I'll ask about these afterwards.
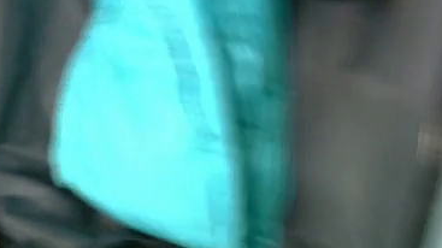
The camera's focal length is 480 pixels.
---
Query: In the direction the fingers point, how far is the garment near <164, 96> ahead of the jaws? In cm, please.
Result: That'd be 16 cm.
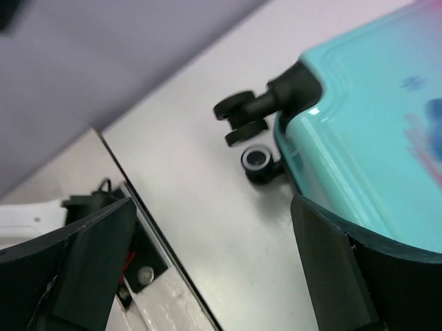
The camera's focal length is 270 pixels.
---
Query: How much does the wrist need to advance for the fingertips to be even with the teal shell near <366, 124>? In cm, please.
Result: Roughly 10 cm.
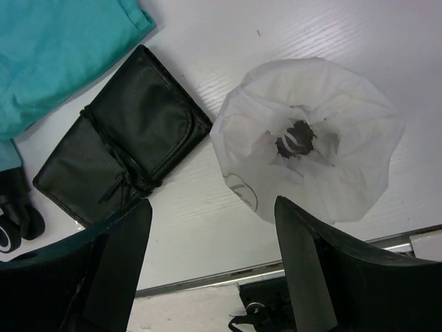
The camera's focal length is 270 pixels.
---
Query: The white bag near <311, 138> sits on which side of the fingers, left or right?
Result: Right!
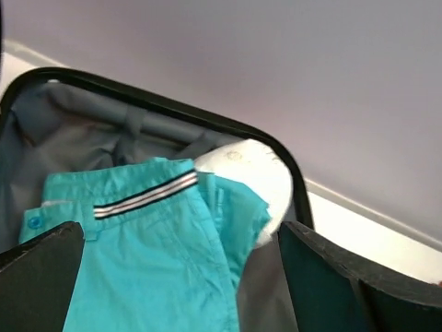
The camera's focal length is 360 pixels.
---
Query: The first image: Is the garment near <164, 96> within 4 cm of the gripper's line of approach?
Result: No
